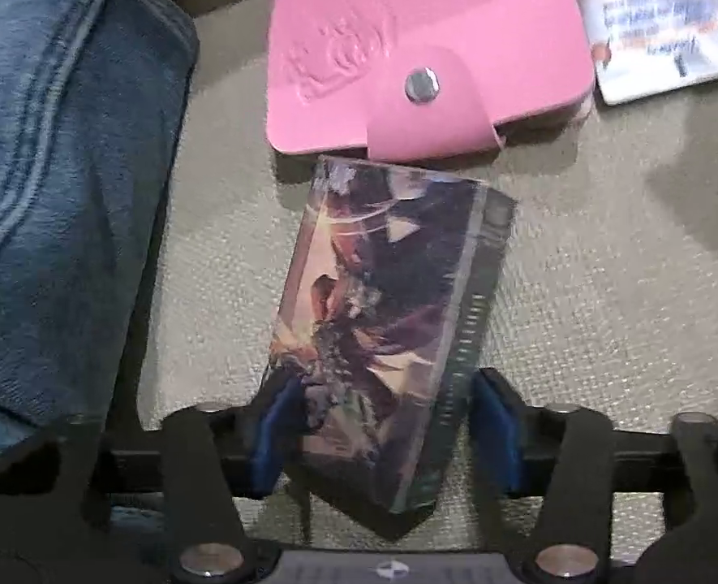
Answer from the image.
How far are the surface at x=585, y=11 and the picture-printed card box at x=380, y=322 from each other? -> 4.8 inches
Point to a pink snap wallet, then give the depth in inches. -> x=429, y=54, 7.0 inches
